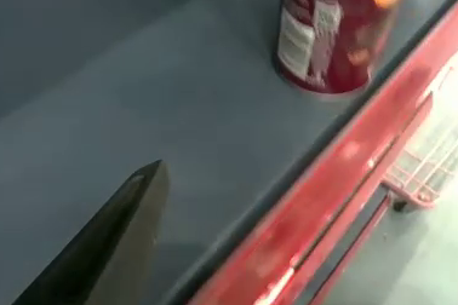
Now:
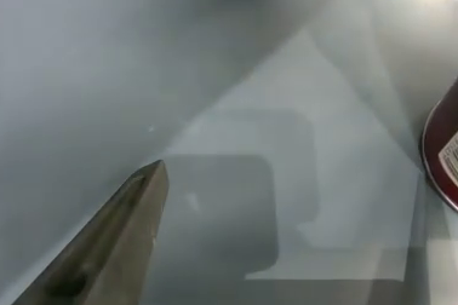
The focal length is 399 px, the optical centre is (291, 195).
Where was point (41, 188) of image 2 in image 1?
[51, 52]
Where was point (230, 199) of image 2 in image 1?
[175, 60]
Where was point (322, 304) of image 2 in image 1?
[230, 108]
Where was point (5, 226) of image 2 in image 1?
[27, 71]
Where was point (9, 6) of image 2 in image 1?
out of view
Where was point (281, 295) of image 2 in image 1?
[205, 104]
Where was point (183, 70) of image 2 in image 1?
out of view
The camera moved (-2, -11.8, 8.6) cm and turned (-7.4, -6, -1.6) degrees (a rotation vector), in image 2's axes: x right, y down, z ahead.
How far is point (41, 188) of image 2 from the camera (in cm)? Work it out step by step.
Match in image 1: (51, 52)
Lens distortion: small
Corrected for the turn = (51, 52) rotated by (7.4, 6, 1.6) degrees = (98, -6)
Shift in y = -6 - 188 = -194 px
Pixels from centre = -6 - 195 = -201 px
Depth = (focal length · move down - pixels from centre · move ahead) / shift = (399 · (-11.8) - (-201) · 8.6) / (-194) = (-4708.2 - (-1728.6)) / (-194) = -2979.6 / (-194) = 15.4 cm
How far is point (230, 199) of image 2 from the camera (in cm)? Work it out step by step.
Match in image 1: (175, 60)
Lens distortion: small
Corrected for the turn = (175, 60) rotated by (7.4, 6, 1.6) degrees = (219, 1)
Shift in y = 1 - 199 = -198 px
Pixels from centre = 1 - 195 = -194 px
Depth = (focal length · move down - pixels from centre · move ahead) / shift = (399 · (-11.8) - (-194) · 8.6) / (-198) = (-4708.2 - (-1668.4)) / (-198) = -3039.8 / (-198) = 15.4 cm
